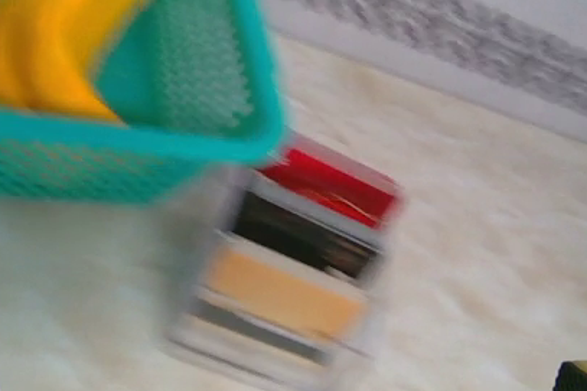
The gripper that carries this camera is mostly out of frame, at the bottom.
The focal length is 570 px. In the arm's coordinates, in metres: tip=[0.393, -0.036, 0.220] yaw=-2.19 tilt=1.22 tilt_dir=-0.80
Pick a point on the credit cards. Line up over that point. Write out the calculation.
Credit cards: at (302, 256)
Going straight down, the gripper lands: below the image
Offset right in the image ≈ 0.095 m
Offset up in the image ≈ 0.145 m
Image right, in the arm's axes = (cos(yaw), sin(yaw)) = (cos(-2.19), sin(-2.19)) = (-0.580, -0.814)
Image up, in the arm's axes = (-sin(yaw), cos(yaw)) = (0.814, -0.580)
Move = offset right × image right + offset up × image up = 0.095 × (-0.580, -0.814) + 0.145 × (0.814, -0.580) = (0.063, -0.161) m
Target = tip + move = (0.393, -0.036) + (0.063, -0.161) = (0.456, -0.197) m
Distance to move = √(0.063² + (-0.161)²) = 0.173 m
Lined up to begin with (within 0.02 m)? 0.173 ≥ 0.02, so no
